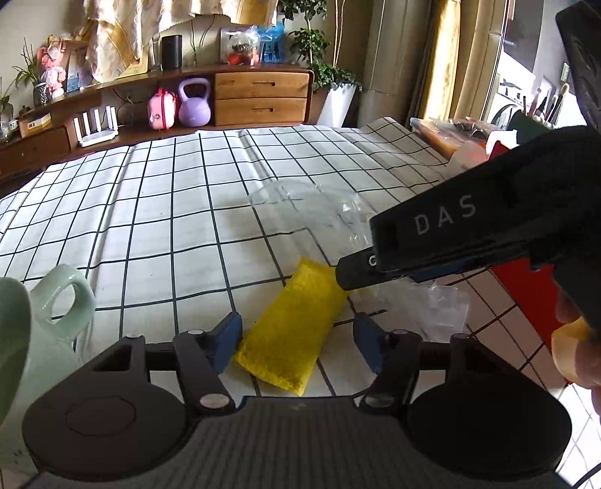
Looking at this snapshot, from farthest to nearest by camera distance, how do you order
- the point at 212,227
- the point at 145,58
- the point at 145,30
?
the point at 145,58 → the point at 145,30 → the point at 212,227

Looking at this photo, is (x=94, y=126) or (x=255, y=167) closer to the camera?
(x=255, y=167)

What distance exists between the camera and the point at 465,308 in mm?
190

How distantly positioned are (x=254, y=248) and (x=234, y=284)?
0.040 meters

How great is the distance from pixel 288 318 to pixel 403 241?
0.317ft

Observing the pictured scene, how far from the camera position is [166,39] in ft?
3.649

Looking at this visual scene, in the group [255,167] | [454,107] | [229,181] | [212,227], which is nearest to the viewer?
[212,227]

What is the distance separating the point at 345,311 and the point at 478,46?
177.8cm

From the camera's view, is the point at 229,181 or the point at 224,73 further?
the point at 224,73

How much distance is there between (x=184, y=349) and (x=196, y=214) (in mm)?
181

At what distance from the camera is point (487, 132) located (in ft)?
1.343

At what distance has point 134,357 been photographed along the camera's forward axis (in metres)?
0.072

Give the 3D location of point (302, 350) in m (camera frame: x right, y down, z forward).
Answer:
(0.003, 0.055, 0.147)

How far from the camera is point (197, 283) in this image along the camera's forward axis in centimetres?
18.8

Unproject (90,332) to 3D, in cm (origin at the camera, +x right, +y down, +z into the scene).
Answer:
(-13.6, 5.5, 14.2)

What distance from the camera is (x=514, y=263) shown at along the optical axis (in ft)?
0.654

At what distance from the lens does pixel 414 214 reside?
74mm

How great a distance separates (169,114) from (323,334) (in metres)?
1.488

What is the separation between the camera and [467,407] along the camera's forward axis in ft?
0.157

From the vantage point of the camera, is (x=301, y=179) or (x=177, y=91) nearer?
(x=301, y=179)

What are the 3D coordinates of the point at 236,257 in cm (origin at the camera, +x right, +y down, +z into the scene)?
(-4.6, 0.6, 21.1)

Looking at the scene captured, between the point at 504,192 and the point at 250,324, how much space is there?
0.152 m

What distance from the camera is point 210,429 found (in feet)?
0.162
